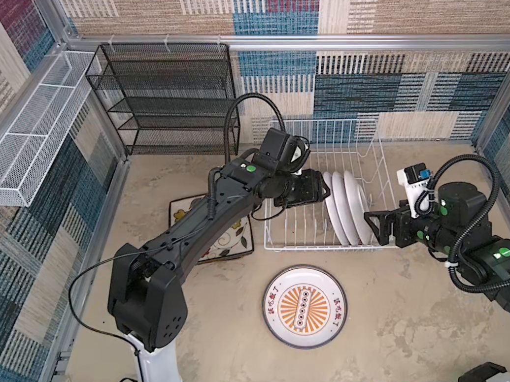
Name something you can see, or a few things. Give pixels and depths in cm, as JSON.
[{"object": "black wire shelf", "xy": [161, 99], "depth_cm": 111.3}]
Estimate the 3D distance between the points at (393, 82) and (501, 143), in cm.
39.7
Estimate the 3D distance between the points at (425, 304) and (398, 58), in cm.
65.0
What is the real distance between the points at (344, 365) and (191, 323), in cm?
36.0
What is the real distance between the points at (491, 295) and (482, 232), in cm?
9.3
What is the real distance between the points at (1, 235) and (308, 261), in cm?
67.7
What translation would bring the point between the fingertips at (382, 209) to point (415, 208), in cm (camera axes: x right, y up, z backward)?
3.0, 1.0, 11.2
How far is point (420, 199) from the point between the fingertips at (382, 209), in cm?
12.5
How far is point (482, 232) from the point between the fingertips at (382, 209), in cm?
22.7
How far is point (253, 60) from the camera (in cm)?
102.9
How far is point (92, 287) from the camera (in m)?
0.953
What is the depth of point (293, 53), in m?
1.011
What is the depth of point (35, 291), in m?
0.838
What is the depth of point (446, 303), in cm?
89.5
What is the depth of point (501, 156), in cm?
115.7
